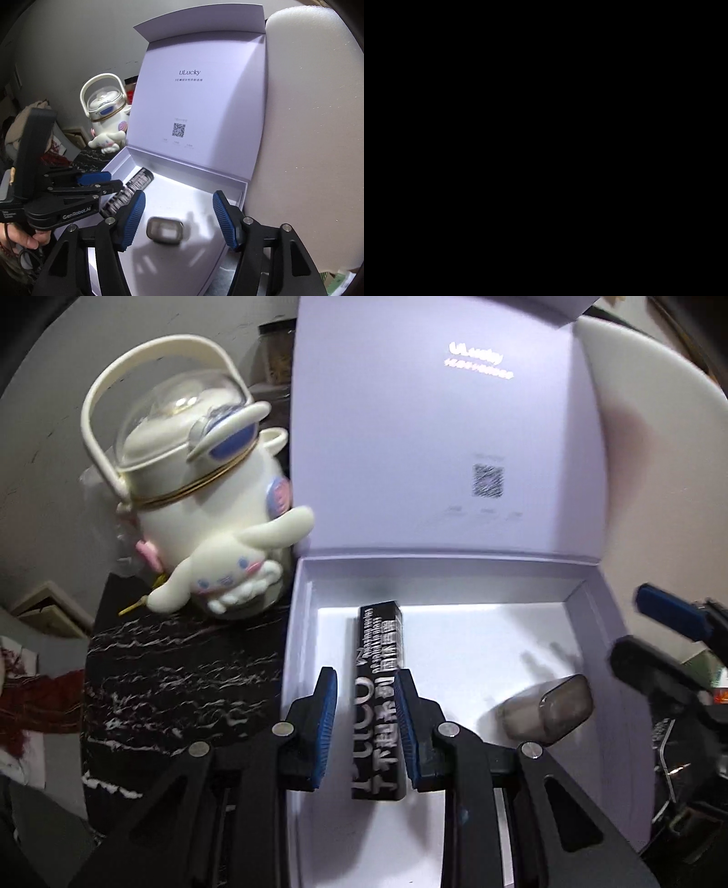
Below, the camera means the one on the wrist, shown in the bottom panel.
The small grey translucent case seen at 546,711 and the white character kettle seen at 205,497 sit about 201 mm from each other.
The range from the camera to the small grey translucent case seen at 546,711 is 119 mm.
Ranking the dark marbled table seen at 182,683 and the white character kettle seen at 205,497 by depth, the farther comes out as the dark marbled table.
